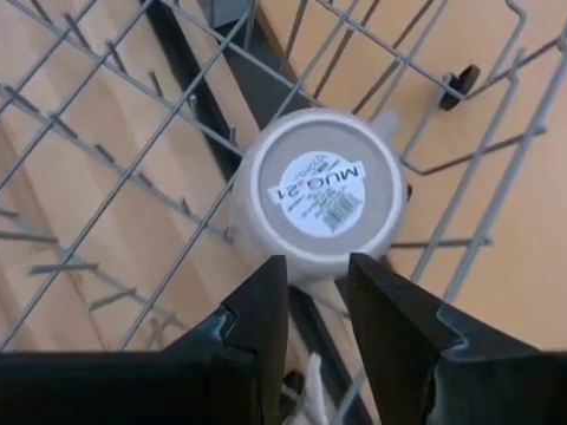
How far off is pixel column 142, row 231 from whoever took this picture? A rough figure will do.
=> 0.31 meters
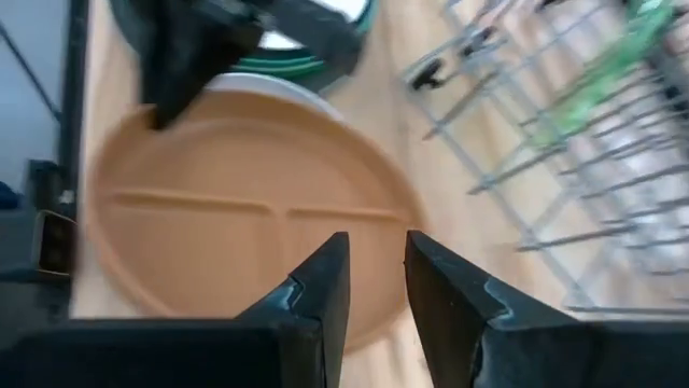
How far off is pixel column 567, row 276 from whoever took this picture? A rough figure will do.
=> 0.38 meters
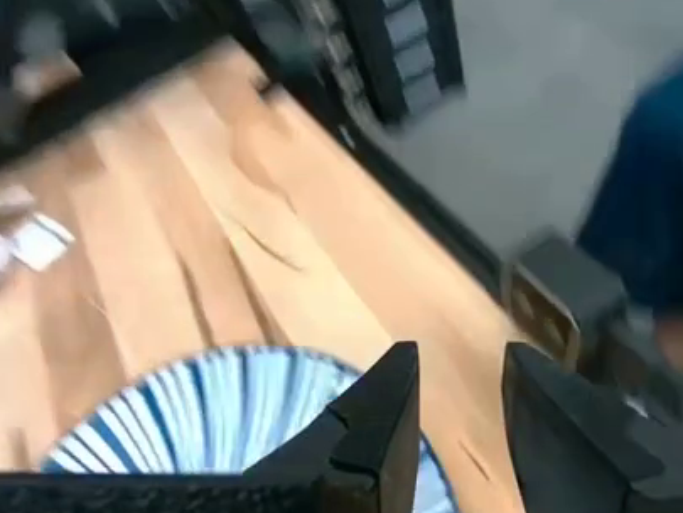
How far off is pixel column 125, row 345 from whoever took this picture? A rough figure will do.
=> 0.33 meters
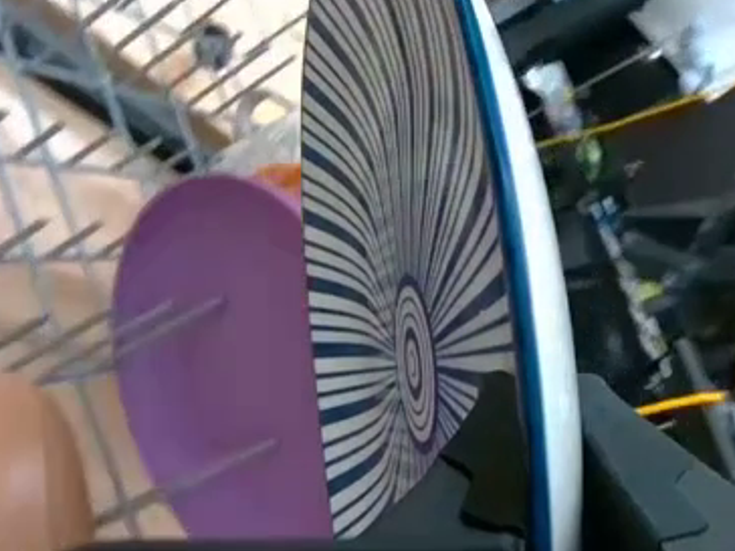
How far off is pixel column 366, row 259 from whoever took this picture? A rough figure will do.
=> 0.17 meters
